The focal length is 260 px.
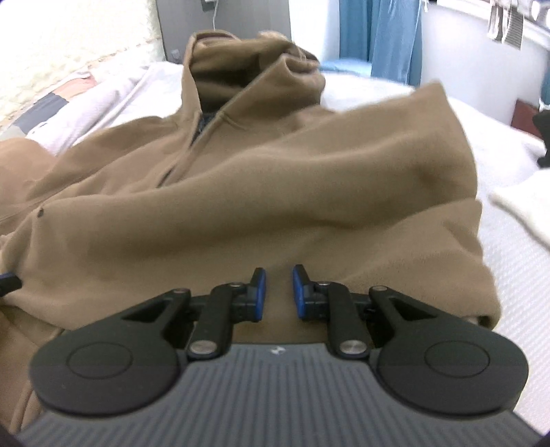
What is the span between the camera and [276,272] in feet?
0.42

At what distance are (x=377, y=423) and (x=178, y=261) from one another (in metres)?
0.13

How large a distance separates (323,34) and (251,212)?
5.468ft

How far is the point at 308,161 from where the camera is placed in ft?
0.47

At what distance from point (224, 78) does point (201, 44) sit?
0.07m

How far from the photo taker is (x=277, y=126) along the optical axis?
11.80 inches

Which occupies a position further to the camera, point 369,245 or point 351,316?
point 369,245

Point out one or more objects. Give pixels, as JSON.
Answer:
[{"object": "quilted headboard", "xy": [69, 45]}]

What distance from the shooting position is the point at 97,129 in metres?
0.43

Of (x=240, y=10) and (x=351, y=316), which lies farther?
(x=240, y=10)

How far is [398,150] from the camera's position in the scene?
0.449 ft

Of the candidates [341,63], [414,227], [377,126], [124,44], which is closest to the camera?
[414,227]

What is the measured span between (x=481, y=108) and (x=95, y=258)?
2347mm

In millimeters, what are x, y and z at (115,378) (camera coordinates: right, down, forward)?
(-36, 35, 40)

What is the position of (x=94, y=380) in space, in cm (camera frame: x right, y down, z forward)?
(-4.1, 3.6, 3.7)

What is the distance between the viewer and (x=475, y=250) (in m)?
0.11

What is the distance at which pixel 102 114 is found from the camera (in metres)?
0.46

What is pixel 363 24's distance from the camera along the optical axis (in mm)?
1432
